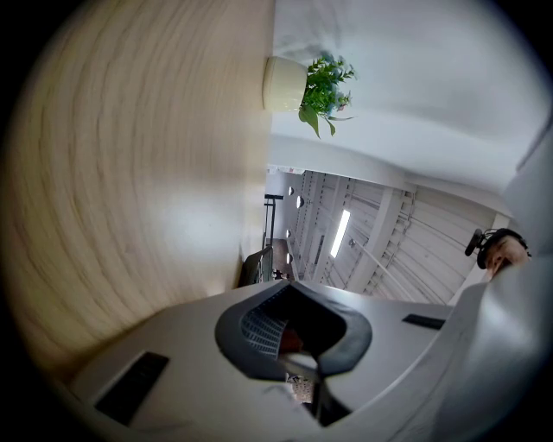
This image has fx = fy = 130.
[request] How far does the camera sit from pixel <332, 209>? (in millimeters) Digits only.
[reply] 3794
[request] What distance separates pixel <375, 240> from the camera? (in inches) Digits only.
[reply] 78.6
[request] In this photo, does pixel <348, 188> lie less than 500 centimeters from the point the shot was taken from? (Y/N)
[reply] Y
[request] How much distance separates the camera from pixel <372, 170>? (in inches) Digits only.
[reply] 51.5
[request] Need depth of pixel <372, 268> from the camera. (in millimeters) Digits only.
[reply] 2249
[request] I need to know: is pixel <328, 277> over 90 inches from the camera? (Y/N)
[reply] Y
